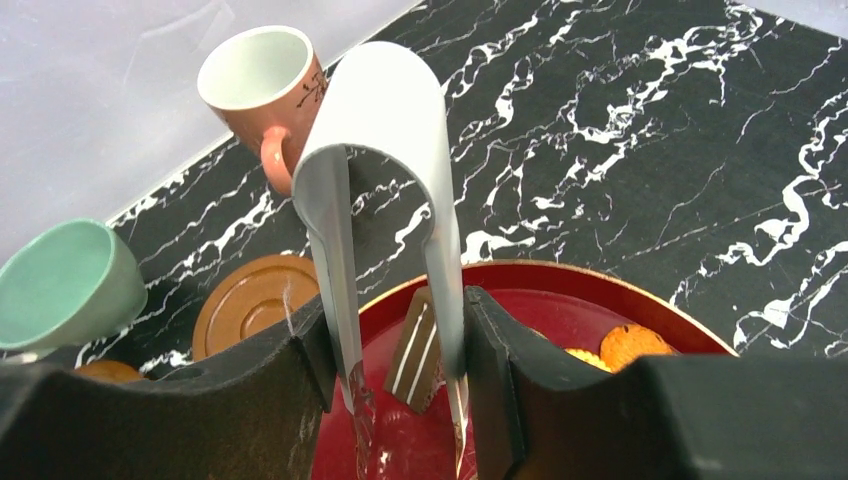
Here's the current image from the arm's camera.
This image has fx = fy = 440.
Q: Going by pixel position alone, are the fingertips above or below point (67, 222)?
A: below
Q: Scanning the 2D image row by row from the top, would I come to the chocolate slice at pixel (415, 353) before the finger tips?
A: no
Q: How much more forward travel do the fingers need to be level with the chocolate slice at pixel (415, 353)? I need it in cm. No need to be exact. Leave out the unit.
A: 3
